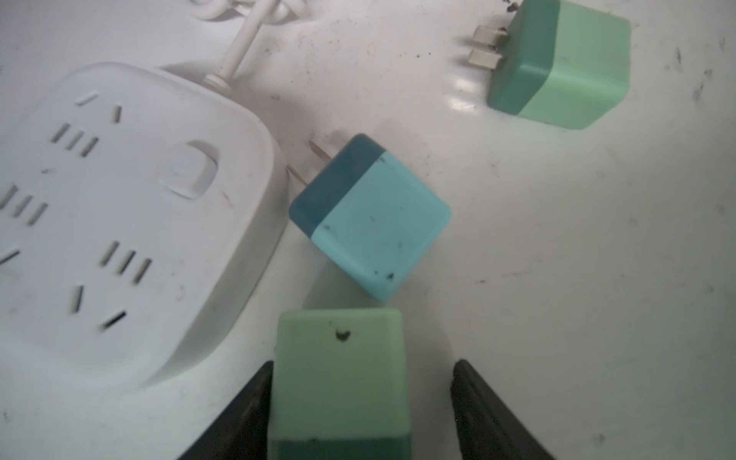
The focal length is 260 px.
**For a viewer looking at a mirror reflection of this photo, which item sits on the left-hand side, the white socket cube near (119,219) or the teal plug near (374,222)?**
the teal plug

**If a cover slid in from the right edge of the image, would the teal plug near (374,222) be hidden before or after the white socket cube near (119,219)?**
before

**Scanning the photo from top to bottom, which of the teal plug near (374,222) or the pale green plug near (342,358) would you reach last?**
the pale green plug

